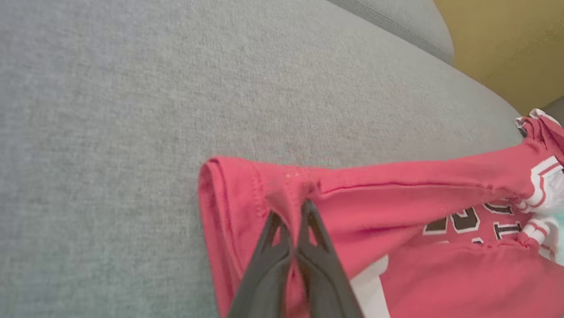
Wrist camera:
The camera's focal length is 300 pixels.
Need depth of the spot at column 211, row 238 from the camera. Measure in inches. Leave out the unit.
4.8
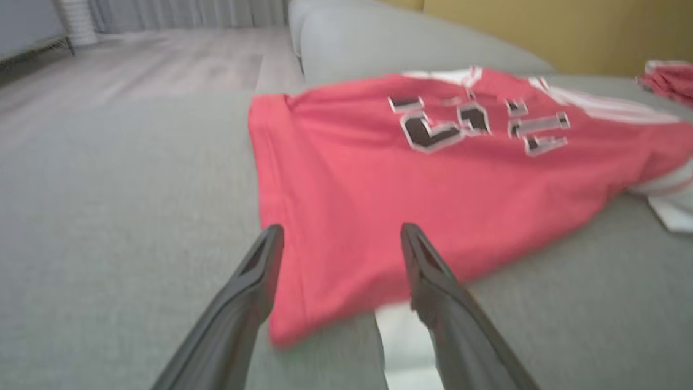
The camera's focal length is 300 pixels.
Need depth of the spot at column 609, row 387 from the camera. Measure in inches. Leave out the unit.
5.3
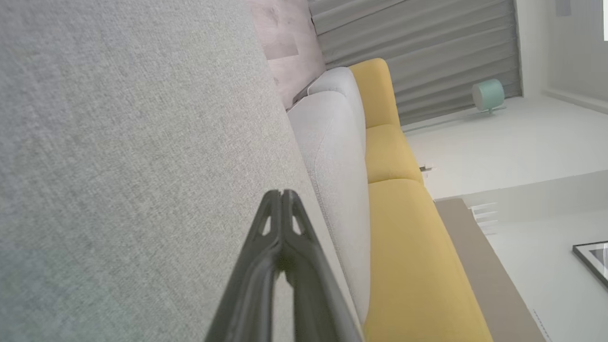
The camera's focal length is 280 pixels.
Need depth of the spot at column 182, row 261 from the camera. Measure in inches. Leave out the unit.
5.7
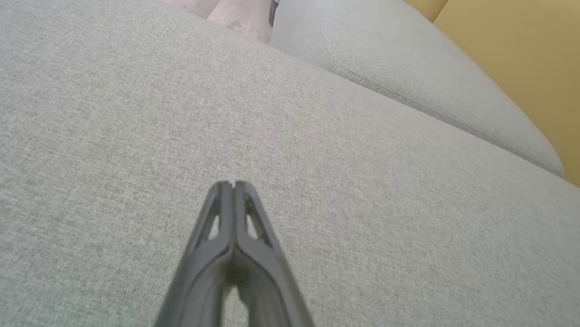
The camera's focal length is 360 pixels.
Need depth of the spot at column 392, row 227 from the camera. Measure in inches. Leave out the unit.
9.3
